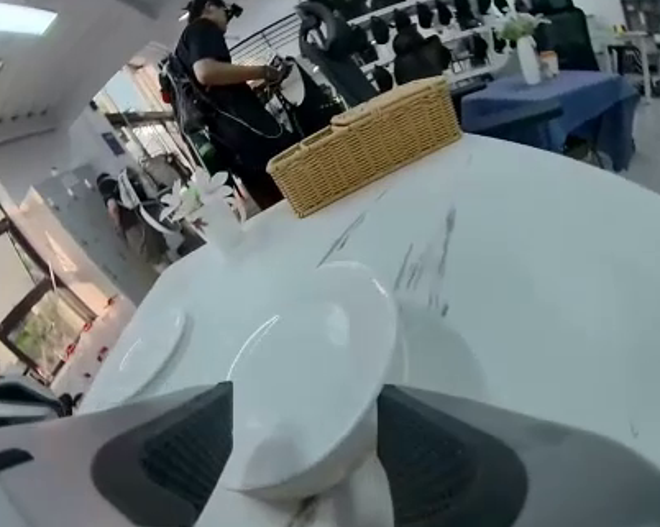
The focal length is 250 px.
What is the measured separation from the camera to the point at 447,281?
173 mm

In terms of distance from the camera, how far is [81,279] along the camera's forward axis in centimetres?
185.9

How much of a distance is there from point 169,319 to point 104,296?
272.6 cm

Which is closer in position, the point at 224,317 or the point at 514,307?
the point at 514,307

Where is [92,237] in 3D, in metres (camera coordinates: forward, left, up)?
(1.837, 2.359, 0.280)

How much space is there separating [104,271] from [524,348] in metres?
2.885

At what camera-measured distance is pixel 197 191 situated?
1.152 ft

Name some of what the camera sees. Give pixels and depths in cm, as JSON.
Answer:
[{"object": "wicker basket", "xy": [370, 138], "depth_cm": 34.1}]

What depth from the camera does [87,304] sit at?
201.7cm

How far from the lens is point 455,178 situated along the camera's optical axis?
278 millimetres

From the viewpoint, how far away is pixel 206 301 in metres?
0.312

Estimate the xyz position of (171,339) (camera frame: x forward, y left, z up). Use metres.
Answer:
(0.258, 0.192, -0.093)

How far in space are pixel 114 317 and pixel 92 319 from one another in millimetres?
480

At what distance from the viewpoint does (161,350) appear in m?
0.250

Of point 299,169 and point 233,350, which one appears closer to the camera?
point 233,350

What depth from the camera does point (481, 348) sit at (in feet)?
0.412

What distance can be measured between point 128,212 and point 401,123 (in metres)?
2.694

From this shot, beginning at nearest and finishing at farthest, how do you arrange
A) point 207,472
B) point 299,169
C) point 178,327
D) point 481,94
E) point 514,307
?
point 207,472, point 514,307, point 178,327, point 299,169, point 481,94
